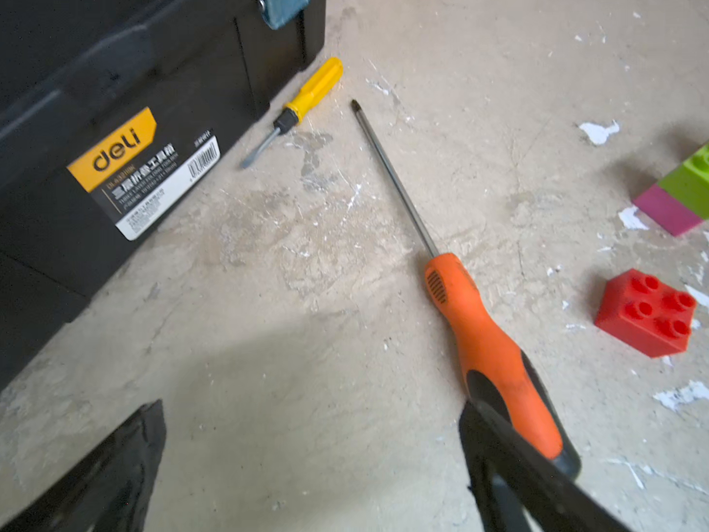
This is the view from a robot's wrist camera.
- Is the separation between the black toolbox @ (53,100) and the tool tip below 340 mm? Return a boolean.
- True
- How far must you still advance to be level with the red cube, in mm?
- Around 76 mm
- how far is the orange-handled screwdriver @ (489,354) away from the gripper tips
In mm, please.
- Around 106 mm
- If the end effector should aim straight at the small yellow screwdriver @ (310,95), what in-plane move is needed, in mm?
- Left by 4 mm, then up by 63 mm
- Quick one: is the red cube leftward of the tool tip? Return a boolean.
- False
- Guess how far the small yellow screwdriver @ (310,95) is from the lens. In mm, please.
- Around 264 mm
